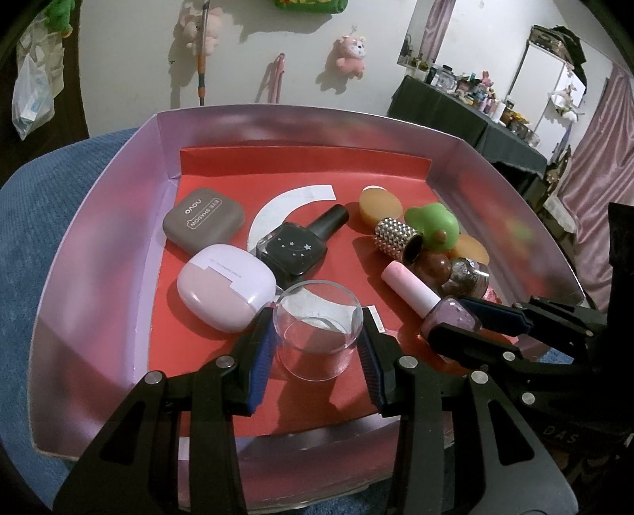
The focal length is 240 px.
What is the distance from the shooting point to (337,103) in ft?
4.049

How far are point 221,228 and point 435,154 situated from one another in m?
0.238

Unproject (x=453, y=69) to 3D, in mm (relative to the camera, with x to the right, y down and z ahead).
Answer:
(964, -1277, 1130)

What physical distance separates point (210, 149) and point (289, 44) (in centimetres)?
117.2

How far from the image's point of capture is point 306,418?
0.325 ft

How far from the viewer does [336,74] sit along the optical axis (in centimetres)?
108.1

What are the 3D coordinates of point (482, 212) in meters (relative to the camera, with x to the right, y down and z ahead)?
(0.180, -0.044, 0.216)

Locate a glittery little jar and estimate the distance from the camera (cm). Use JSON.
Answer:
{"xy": [464, 277], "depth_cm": 14.3}

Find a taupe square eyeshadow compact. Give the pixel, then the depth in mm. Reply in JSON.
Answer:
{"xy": [203, 220], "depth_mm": 145}

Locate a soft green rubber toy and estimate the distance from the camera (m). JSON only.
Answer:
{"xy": [434, 223], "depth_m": 0.159}

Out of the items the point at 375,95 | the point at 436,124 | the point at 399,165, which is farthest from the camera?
the point at 375,95

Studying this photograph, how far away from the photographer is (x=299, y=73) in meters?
1.026

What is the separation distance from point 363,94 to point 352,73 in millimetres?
201

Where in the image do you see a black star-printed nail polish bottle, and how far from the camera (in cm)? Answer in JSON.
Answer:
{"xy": [295, 247], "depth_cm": 14.2}

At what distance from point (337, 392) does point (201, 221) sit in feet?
0.422

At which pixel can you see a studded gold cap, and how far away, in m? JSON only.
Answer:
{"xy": [395, 237], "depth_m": 0.160}

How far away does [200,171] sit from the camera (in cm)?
19.1

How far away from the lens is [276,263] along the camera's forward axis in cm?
13.3

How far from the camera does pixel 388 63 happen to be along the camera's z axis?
3.559ft

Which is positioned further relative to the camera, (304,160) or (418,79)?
(418,79)

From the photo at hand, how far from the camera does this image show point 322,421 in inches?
3.89

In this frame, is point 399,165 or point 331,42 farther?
point 331,42

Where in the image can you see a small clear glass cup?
(314, 332)
